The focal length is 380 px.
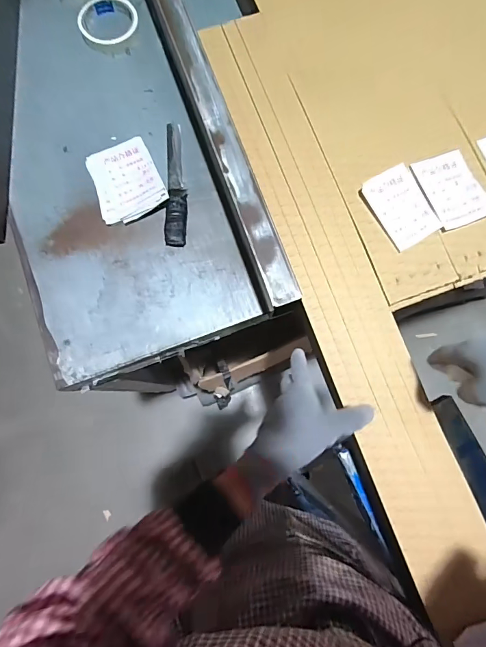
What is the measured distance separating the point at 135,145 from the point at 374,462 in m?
0.55

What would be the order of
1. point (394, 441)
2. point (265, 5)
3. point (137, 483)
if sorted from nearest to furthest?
point (394, 441) < point (265, 5) < point (137, 483)

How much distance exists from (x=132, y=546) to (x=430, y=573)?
33.3cm

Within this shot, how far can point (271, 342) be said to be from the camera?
88.2cm

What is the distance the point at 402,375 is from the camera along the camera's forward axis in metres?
0.47

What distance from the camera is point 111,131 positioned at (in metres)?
0.60

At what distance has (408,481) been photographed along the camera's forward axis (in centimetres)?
44.9

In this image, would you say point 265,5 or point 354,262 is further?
point 265,5

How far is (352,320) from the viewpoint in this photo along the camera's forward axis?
19.00 inches

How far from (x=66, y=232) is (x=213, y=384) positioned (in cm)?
48.2

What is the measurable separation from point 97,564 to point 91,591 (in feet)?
0.06

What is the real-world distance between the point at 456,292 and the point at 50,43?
4.118ft

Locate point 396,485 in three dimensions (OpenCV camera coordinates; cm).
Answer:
(18.0, 19.0, 44.8)

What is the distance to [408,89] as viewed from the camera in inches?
21.47

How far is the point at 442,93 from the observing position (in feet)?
1.78

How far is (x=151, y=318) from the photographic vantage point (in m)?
0.54

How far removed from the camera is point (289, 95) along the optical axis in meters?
0.54

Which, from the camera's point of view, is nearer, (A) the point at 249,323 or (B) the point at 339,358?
(B) the point at 339,358

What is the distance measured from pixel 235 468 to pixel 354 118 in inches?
19.27

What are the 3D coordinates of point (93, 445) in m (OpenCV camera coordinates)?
(-0.518, 0.423, 1.320)

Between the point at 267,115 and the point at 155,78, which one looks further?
the point at 155,78

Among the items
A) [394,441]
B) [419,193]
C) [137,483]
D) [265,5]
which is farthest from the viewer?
[137,483]

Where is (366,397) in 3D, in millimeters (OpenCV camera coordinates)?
(151, 90, 466)
